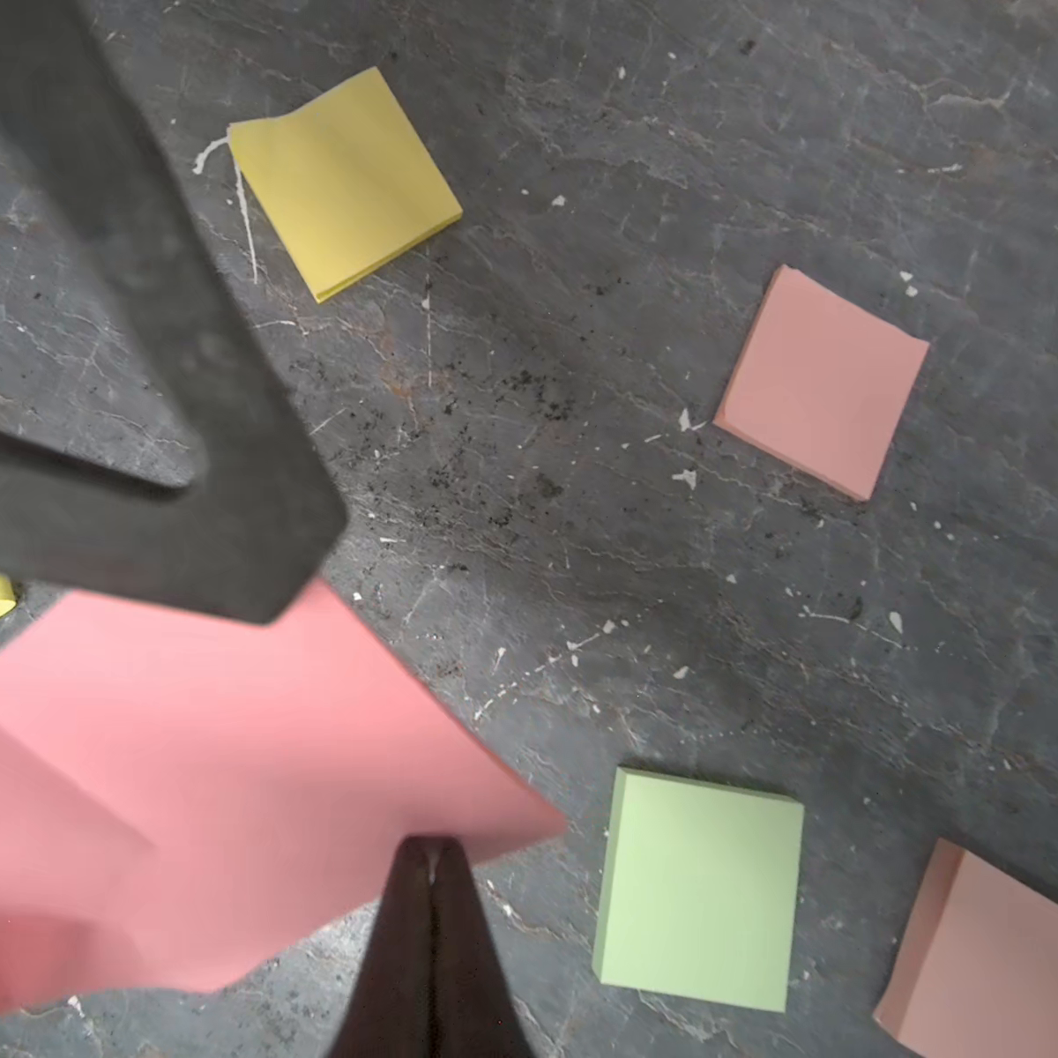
<question>If a sheet slid horizontally across the camera's lens and covered the thin yellow page at <339, 170> before the thin green page at <704, 846>, which side did it come in from, left or right?</question>
<answer>left</answer>
<question>Should I advise someone starting from the thin yellow page at <339, 170> to search to the right in the image for the thin green page at <704, 846>?</question>
<answer>yes</answer>
